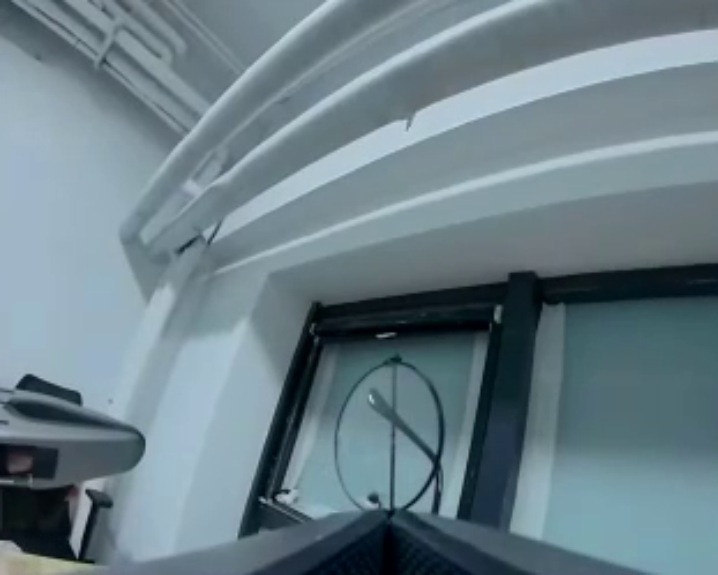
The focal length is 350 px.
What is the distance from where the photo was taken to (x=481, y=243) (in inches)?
36.28

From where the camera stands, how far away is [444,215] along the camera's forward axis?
3.079 feet

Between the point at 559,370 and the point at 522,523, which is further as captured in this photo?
the point at 559,370

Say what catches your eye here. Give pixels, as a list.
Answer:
- glasses [391,423]

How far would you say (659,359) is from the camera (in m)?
0.67

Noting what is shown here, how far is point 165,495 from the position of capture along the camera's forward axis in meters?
1.14

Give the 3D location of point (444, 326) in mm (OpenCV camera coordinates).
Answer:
(275, 124, 1094)

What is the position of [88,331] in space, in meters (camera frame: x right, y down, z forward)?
(-1.572, 0.201, 1.778)

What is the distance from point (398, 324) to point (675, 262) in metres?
0.87

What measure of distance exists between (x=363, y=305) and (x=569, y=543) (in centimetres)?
108.2

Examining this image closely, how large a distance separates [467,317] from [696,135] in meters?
0.78

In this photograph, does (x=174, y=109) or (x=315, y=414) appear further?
(x=174, y=109)

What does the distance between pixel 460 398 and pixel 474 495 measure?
0.32 m

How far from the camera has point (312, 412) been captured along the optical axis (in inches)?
53.75

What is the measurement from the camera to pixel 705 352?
59.5cm

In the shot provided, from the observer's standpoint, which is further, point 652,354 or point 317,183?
point 317,183

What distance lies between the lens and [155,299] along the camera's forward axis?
1789 millimetres

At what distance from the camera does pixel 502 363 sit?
2.787 ft
